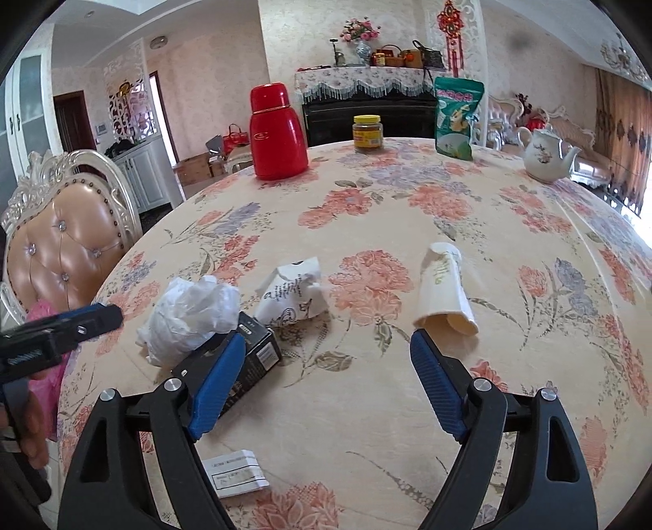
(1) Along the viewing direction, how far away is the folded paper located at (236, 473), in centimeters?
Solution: Maybe 11.7 centimeters.
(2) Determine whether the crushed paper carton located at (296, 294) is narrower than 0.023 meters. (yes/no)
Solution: no
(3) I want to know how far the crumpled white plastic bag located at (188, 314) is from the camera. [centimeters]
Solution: The depth is 17.3 centimeters.
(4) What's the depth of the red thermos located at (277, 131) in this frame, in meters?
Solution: It's roughly 0.500 meters from the lens.
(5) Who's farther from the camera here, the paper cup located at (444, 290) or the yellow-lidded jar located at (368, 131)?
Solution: It would be the yellow-lidded jar.
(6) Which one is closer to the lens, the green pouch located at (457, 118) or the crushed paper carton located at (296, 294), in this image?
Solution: That's the crushed paper carton.
